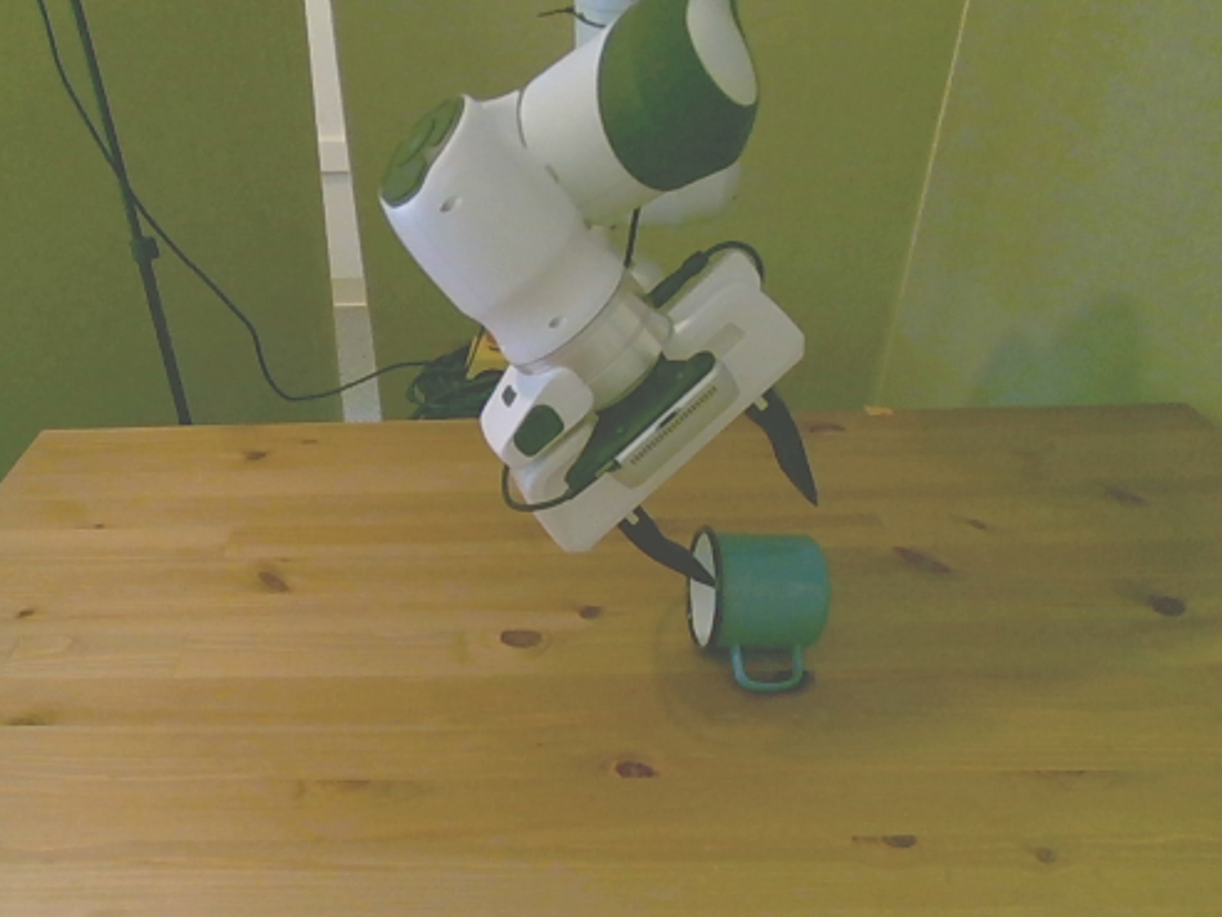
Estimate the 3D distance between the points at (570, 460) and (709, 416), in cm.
9.1
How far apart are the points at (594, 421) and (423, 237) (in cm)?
15.3
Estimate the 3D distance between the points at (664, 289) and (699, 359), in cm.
4.7
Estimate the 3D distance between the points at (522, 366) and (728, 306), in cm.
12.8
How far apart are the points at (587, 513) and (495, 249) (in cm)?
18.4
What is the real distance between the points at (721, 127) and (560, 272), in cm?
11.0
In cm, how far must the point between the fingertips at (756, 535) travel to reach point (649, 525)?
8.5
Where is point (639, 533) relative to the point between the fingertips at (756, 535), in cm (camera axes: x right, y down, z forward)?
-8.5, -0.3, -3.0
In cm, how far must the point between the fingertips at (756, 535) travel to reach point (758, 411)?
9.6
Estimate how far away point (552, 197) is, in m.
0.524
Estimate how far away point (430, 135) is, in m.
0.511
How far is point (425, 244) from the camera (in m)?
0.524
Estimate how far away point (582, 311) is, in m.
0.537
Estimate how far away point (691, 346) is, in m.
0.583
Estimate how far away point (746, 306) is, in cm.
57.9
